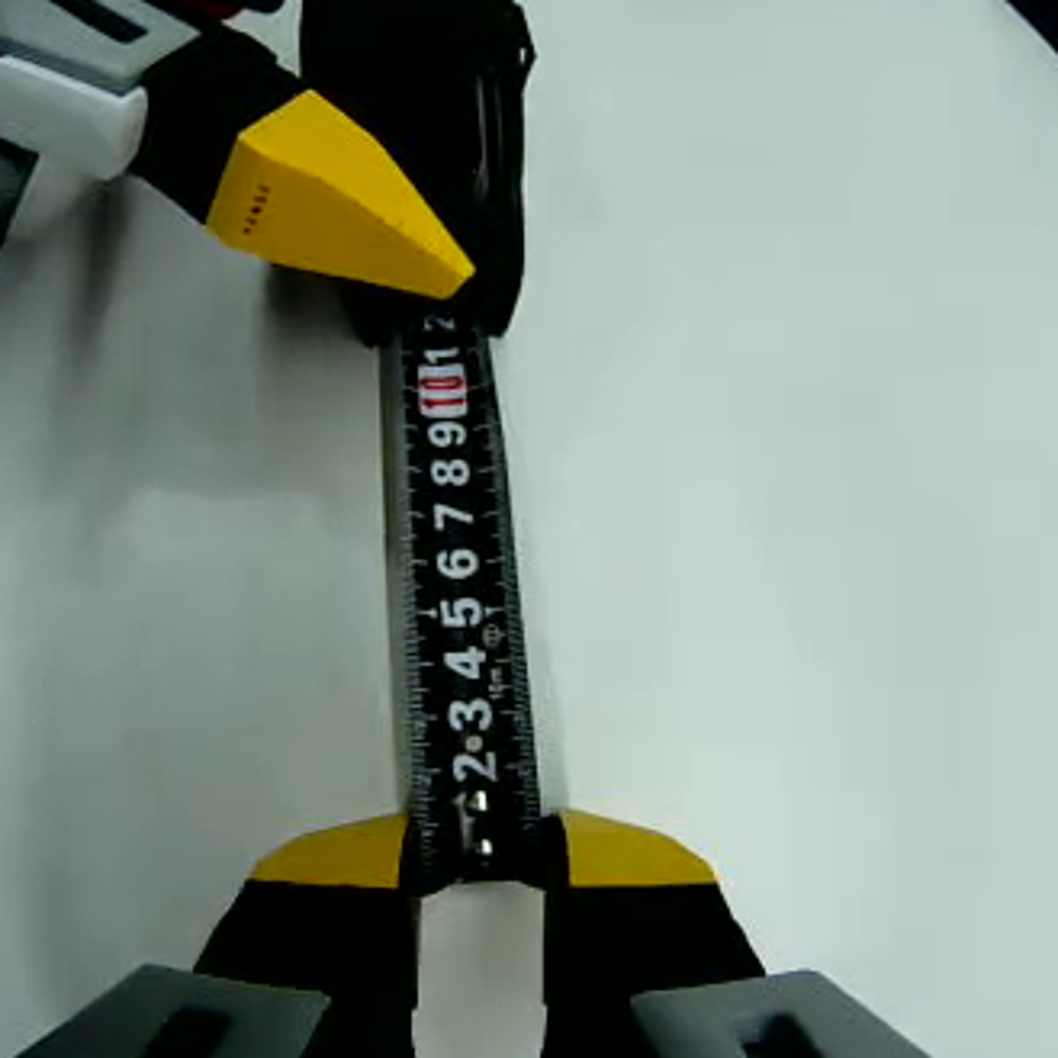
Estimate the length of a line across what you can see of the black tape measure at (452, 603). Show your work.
True size ≈ 2.1 cm
Edges: (399, 605), (518, 601)
Size in pixels = √((518 − 399)² + (605 − 601)²) = 119 px
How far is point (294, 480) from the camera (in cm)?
15.7
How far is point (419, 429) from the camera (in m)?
0.13
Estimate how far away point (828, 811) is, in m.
0.12
